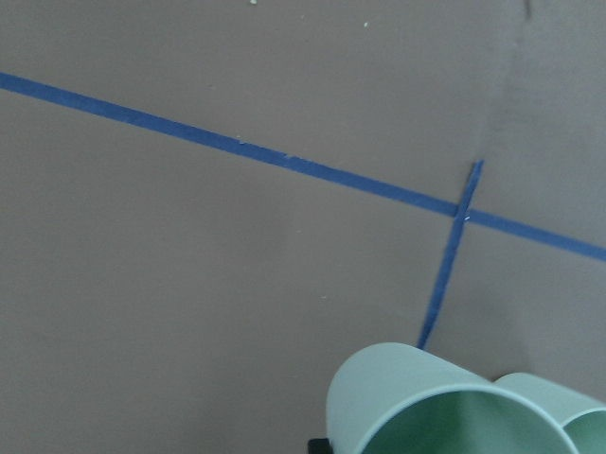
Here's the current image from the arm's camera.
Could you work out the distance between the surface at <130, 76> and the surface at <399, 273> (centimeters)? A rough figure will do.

Going straight from the surface at <130, 76> to the surface at <399, 273> covers 22 cm.

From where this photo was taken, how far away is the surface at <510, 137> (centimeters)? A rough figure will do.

Relative to the camera, the surface at <510, 137> sits at a depth of 31 cm.

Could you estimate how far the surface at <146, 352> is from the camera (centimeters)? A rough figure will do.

The surface at <146, 352> has a depth from the camera of 29 cm.

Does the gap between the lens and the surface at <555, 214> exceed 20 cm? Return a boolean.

true

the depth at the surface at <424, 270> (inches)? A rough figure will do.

The range from the camera to the surface at <424, 270> is 12 in.

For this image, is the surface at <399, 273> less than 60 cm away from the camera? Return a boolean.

true

